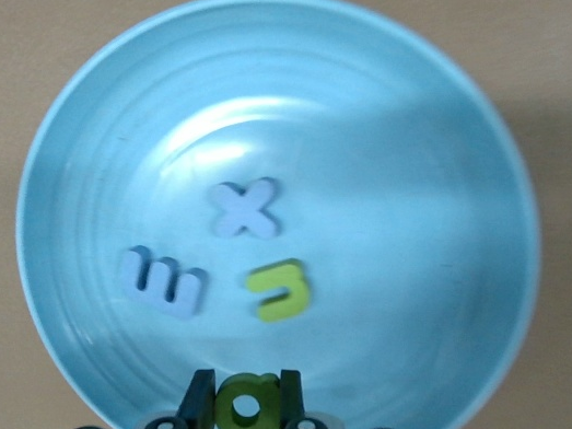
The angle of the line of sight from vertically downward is 13 degrees.
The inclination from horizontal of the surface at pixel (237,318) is 1 degree.
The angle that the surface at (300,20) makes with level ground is 62 degrees.
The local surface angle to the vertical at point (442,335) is 58 degrees.
